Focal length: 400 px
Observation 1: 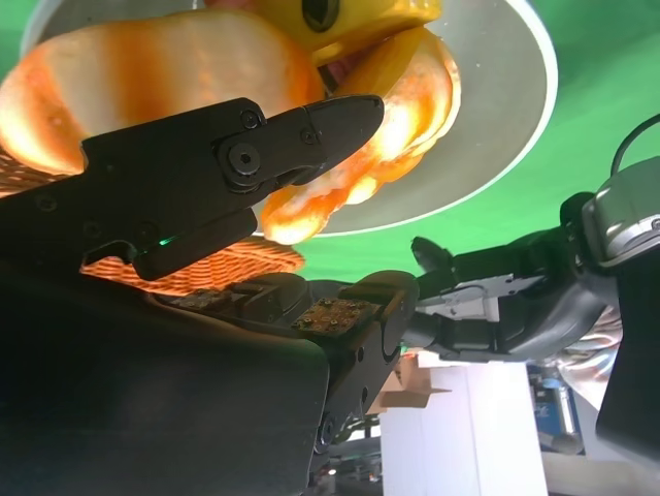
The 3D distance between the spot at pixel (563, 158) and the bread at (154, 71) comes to 376 millimetres.
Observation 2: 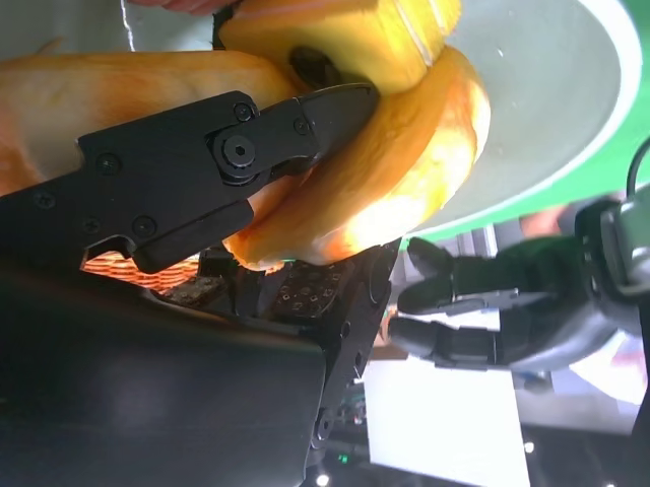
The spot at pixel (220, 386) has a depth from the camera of 62 millimetres.
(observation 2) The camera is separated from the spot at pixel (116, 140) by 66 millimetres.
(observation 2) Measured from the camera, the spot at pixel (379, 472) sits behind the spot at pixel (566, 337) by 3644 millimetres.
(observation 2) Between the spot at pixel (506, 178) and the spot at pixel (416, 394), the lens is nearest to the spot at pixel (506, 178).
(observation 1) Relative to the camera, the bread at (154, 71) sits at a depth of 116 millimetres.
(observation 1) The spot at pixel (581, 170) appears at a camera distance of 401 millimetres.
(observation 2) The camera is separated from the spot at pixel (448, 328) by 266 millimetres.
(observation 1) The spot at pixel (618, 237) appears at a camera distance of 200 millimetres.
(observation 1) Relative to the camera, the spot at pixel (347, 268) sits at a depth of 666 millimetres.
